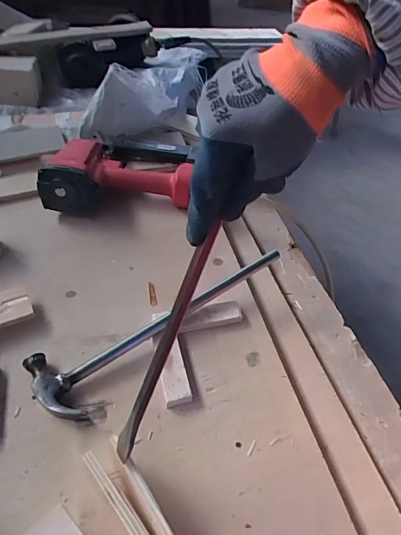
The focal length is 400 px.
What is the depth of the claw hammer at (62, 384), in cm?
53.4
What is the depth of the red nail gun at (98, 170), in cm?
71.5
